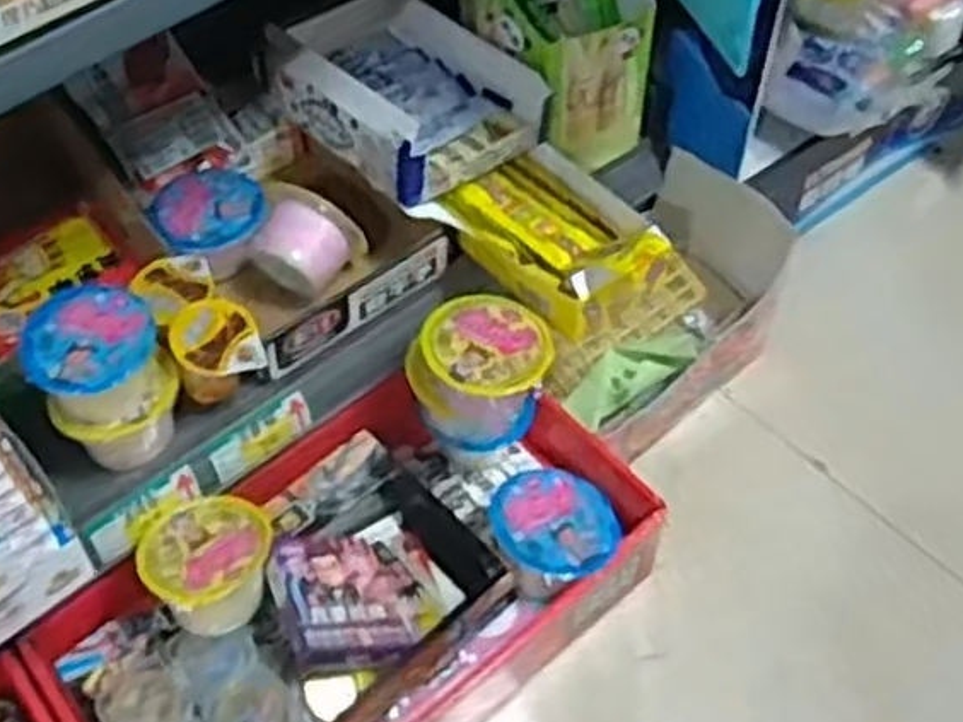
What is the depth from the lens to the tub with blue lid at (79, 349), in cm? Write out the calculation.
Opposite edges: (18, 343), (159, 343)
True size parallel to the image plane ≈ 10.2 cm
Size in the image = 159 - 18 = 141 px
Focal length ≈ 1170 px
Depth = focal length * true size / size in the image = 1170 * 10.2 / 141 = 84.6 cm
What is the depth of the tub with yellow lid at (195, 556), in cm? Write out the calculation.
Opposite edges: (204, 496), (203, 636)
True size parallel to the image plane ≈ 10.2 cm
Size in the image = sqrt((204 - 203)^2 + (636 - 496)^2) = 140 px
Depth = focal length * true size / size in the image = 1170 * 10.2 / 140 = 85.2 cm
